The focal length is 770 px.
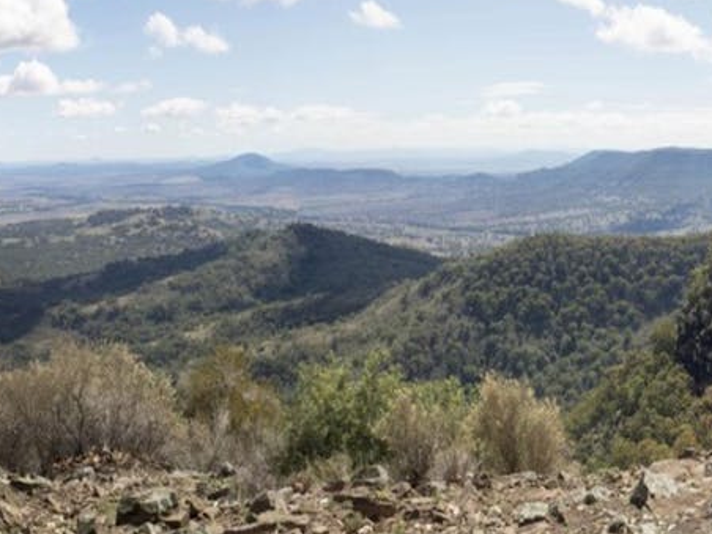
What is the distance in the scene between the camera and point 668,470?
38.3 feet

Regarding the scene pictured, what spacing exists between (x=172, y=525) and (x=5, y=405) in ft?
21.9

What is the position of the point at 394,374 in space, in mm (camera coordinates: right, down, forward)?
(1205, 3341, 24495)

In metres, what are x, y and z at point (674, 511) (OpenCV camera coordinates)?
(3.84, 2.93, 9.54)

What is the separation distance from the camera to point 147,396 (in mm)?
18457

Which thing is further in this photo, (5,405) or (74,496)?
(5,405)

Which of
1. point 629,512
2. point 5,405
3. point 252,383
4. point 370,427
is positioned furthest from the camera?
point 252,383

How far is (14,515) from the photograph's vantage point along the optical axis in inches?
475

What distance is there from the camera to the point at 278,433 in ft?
67.6

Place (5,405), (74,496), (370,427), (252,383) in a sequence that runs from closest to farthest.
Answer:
(74,496) → (5,405) → (370,427) → (252,383)

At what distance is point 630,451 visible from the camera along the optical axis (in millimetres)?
41130

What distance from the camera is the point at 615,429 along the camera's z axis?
64603 mm

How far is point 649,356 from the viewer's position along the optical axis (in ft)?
260

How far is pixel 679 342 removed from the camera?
7692 cm

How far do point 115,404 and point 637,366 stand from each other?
230 feet

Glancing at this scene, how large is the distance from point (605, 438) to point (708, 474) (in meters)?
56.2

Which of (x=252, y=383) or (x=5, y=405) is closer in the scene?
(x=5, y=405)

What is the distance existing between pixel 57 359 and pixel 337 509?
9.58 meters

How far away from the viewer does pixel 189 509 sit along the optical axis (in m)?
12.9

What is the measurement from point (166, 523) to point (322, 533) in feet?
8.93

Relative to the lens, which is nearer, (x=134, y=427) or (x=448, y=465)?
(x=448, y=465)

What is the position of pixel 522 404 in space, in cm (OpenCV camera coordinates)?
(359, 295, 1693)

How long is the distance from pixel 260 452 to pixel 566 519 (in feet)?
28.4
